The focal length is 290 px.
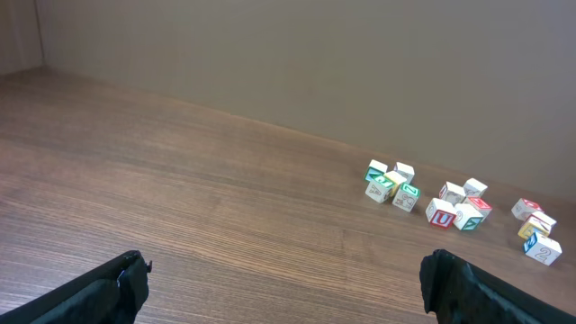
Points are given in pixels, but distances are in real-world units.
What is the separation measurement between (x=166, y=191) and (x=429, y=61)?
505mm

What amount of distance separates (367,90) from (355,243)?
0.33m

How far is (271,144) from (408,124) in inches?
11.42

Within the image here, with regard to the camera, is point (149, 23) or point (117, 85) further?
point (117, 85)

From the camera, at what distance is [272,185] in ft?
1.40

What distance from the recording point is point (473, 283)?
0.07m

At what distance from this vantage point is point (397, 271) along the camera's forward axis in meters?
0.34

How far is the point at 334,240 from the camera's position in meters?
0.36

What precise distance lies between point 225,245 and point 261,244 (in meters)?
0.04

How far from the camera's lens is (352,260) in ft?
1.11

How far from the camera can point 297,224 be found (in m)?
0.37

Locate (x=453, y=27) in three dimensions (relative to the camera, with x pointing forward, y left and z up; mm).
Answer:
(511, -291, 239)

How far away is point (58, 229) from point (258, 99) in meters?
0.41

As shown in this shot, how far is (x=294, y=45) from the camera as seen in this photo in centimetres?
54.8

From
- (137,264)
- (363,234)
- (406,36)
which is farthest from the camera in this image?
(406,36)

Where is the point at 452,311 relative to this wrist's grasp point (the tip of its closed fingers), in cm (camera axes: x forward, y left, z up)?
(-1.3, -4.8, -0.9)

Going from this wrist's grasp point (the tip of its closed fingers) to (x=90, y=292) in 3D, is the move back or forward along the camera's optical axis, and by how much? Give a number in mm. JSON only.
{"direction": "back", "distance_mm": 26}

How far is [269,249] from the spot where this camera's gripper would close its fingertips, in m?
0.23

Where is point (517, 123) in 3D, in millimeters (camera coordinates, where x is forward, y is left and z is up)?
(583, -461, 78)

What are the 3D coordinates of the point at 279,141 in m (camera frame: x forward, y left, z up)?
(0.560, 0.017, 0.040)

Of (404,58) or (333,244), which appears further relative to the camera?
(404,58)

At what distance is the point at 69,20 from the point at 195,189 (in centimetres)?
47.0

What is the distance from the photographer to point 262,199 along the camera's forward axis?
0.40 metres

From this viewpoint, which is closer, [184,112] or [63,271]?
[63,271]

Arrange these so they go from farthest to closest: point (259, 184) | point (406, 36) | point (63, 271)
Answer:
point (406, 36), point (259, 184), point (63, 271)

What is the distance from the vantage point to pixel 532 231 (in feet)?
1.53

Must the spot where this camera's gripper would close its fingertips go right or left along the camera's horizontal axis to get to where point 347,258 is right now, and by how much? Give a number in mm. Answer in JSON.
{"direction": "right", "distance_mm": 70}
